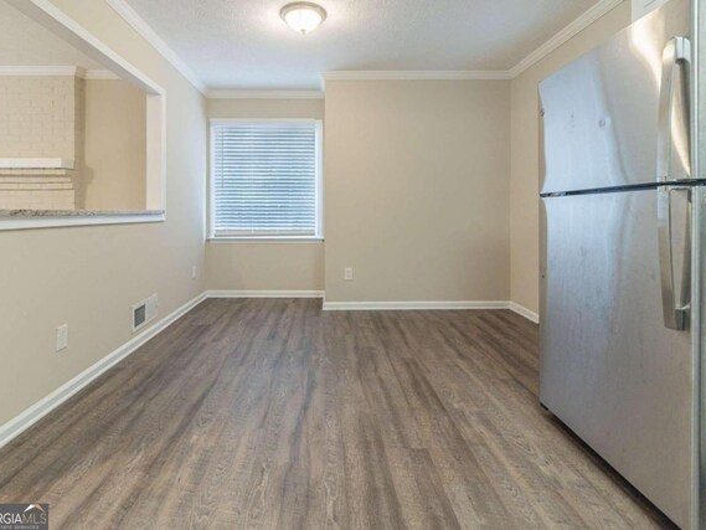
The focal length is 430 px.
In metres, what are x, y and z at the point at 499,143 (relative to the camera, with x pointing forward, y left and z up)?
(4.64, -1.61, 1.33)

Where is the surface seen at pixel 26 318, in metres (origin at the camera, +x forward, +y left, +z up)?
(2.10, 1.56, -0.26)

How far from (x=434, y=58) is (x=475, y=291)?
8.02 feet

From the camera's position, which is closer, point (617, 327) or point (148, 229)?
point (617, 327)

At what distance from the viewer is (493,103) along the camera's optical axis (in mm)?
4618

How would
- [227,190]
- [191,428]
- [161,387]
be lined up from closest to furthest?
[191,428], [161,387], [227,190]

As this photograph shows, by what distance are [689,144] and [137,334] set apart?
3522 mm

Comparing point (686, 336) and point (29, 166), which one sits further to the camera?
point (29, 166)

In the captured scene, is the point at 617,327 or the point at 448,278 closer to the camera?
the point at 617,327

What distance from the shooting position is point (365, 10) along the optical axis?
3157 mm

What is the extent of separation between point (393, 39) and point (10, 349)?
3.44 m

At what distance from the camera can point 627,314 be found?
1.49 metres

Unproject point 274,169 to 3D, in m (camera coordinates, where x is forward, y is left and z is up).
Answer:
(5.44, 0.98, 1.21)

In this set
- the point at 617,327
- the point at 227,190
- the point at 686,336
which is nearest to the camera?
the point at 686,336

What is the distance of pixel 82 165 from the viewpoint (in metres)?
4.62

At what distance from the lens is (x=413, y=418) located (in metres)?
2.14

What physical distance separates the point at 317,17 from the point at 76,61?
267 centimetres

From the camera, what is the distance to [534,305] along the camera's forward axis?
163 inches

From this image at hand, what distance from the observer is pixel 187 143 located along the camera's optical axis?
15.2ft

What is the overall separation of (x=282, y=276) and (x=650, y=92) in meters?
4.57

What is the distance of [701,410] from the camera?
3.99ft

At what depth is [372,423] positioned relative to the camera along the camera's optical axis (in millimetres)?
2092

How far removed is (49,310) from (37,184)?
9.56ft
